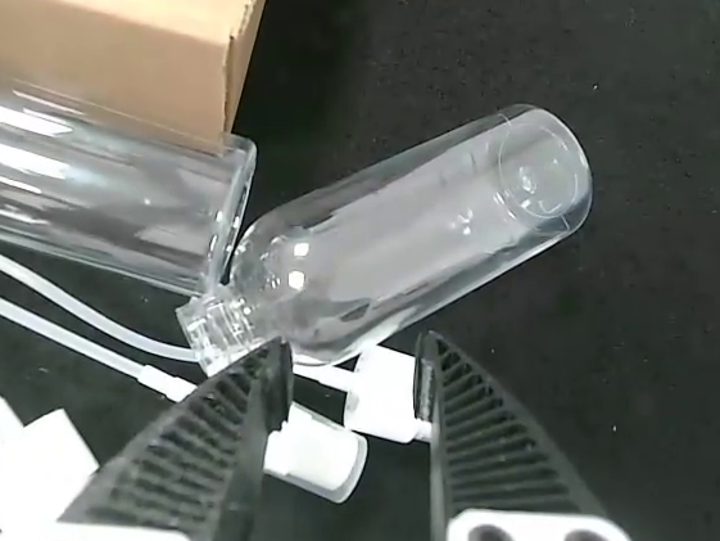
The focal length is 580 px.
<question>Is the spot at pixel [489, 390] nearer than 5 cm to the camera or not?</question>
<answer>No</answer>
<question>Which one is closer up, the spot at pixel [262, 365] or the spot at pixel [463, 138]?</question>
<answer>The spot at pixel [262, 365]</answer>
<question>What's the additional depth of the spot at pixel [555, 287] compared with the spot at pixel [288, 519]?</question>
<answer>3.4 cm</answer>
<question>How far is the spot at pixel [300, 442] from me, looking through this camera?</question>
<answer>15.2 cm</answer>
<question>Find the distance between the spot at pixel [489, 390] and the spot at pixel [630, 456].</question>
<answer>8.9 cm</answer>
